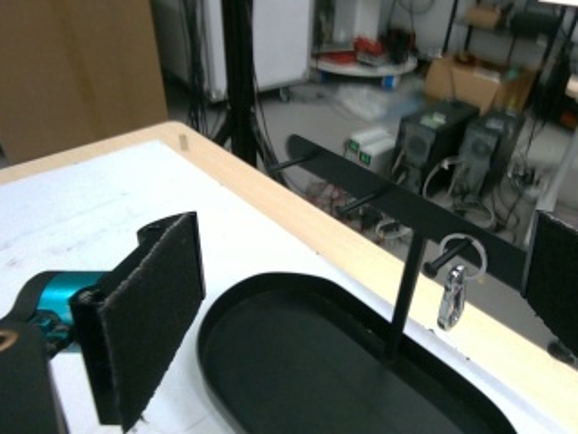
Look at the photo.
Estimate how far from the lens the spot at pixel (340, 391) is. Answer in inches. Approximately 13.3 inches.
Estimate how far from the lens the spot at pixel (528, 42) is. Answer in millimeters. Maybe 2498 millimeters.
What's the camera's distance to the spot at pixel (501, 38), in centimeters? Around 261.7 centimeters.
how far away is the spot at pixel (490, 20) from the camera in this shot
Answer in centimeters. It's 254.1 centimeters away.
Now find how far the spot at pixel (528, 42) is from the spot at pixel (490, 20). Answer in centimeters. About 29.3 centimeters apart.
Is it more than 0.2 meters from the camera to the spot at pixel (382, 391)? Yes.
